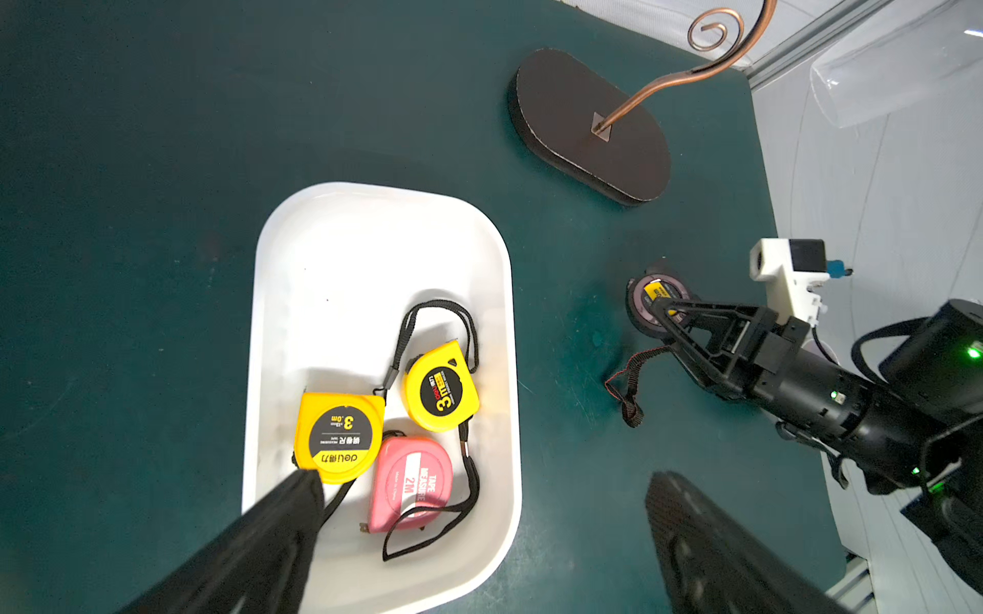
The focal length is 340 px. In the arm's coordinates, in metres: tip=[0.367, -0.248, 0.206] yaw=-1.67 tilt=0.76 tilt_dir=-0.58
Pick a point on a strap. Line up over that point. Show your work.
Strap: at (633, 414)
Spot straight below the gripper: (388, 413)
Offset right in the picture ≈ 0.239 m
Offset up in the picture ≈ -0.010 m
Picture right, in the arm's axes = (cos(yaw), sin(yaw)) = (cos(-1.67), sin(-1.67)) = (-0.099, -0.995)
Picture up, in the arm's axes = (-sin(yaw), cos(yaw)) = (0.995, -0.099)
Move = offset right * picture right + offset up * picture up = 0.239 * (-0.099, -0.995) + (-0.010) * (0.995, -0.099) = (-0.034, -0.237) m
Goal = tip + move = (0.367, -0.248) + (-0.034, -0.237) = (0.333, -0.485) m
Length of the move = sqrt((-0.034)^2 + (-0.237)^2) = 0.239 m
Already lined up (within 0.02 m)? 0.239 >= 0.02, so no
